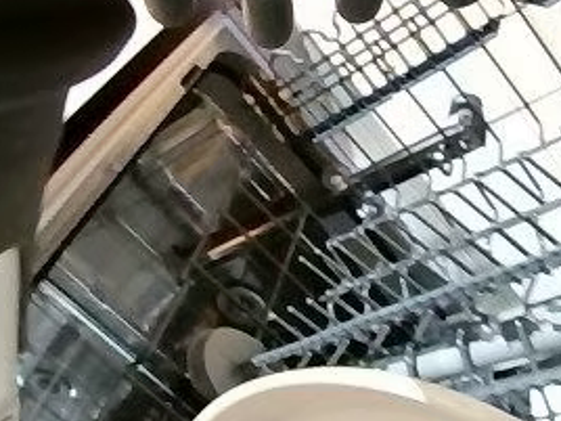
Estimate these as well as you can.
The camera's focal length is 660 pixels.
Input: How far is the point at x=176, y=183 beyond the point at x=63, y=273 as seen from the camera?
Output: About 9.9 cm.
Input: The point at x=227, y=80 and the point at x=241, y=357: which is further from the camera?
Output: The point at x=227, y=80.
Input: Pick the farther one: the point at x=227, y=197 or the point at x=15, y=334.
Output: The point at x=227, y=197.
Input: Camera-to-point at x=446, y=36 range?
Output: About 55.9 cm.
Input: I'm wondering how far the point at x=227, y=197 is from the point at x=63, y=273.
Output: About 17.1 cm.
